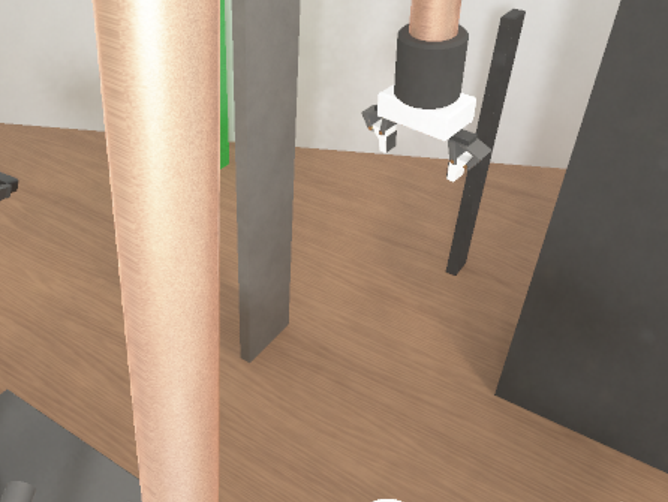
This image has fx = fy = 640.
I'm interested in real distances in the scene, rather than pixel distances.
Q: distance between the spot at pixel (623, 213) and the spot at pixel (574, 177)? Roughly is fine.
123 millimeters
Camera distance of the spot at pixel (198, 153)? Roughly is fine.
241 millimeters
For this image, determine the depth of the spot at pixel (623, 213). Roughly is fine.
1395 millimeters
Work out how far the spot at pixel (17, 493) is from the camera's viewpoint. Roughly is fine.
452 millimeters
Along the viewing direction, how far away is the spot at pixel (462, 170)? Roughly is fine.
678 millimeters
camera to the spot at pixel (574, 177) distance pls
Roughly is fine.
1411 millimeters
Tell me the distance between the spot at pixel (110, 42) and the spot at pixel (462, 170). Roughly is fine.
506 millimeters
Estimate the real-world distance between the spot at pixel (252, 265) and the spot at pixel (198, 153). Roughly is fine.
1427 millimeters
